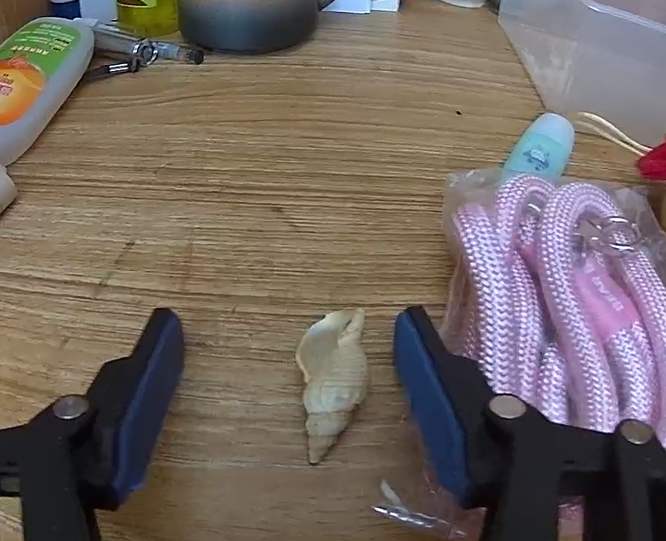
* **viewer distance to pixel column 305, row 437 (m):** 0.115
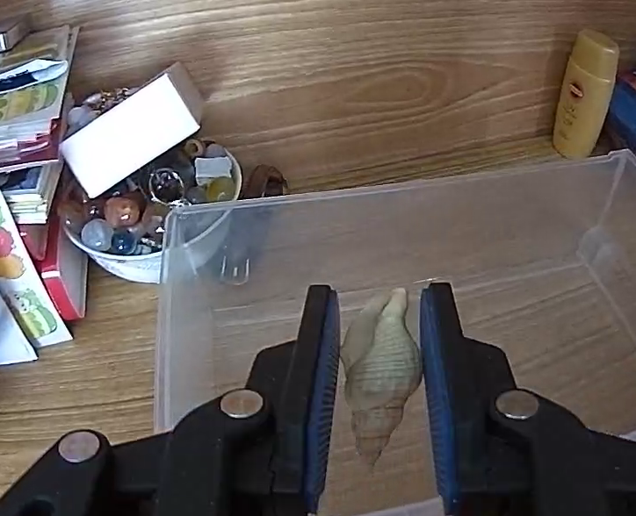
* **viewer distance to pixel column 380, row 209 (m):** 0.268
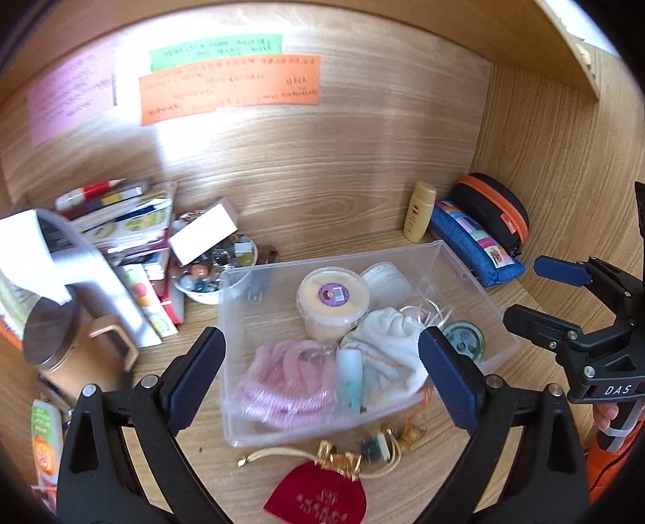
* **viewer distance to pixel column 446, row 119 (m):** 0.321
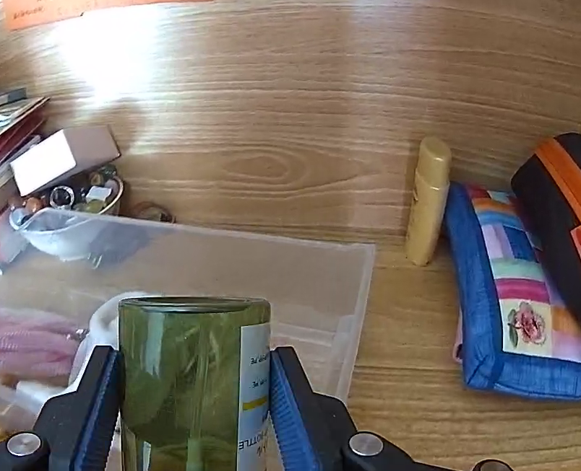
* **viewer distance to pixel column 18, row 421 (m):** 0.203
